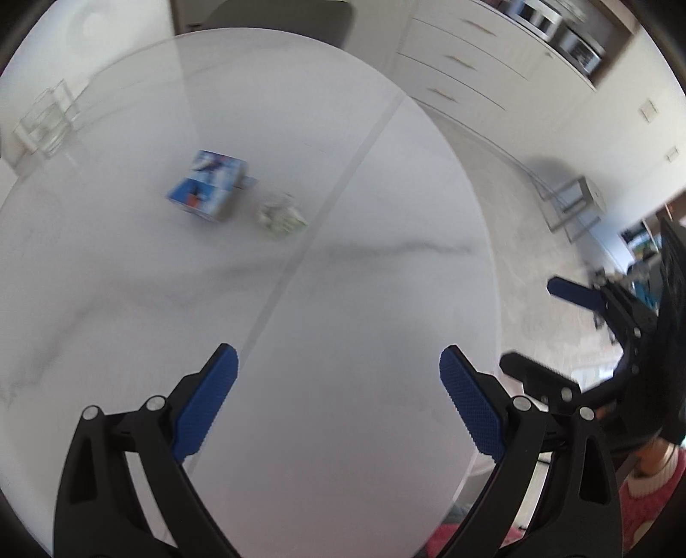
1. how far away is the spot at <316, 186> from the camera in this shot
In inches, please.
10
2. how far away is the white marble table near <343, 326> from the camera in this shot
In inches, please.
8
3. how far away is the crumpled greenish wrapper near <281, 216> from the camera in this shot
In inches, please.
9
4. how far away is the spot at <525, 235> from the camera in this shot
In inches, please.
51
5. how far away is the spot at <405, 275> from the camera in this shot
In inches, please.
9
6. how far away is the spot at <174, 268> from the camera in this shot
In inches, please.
8
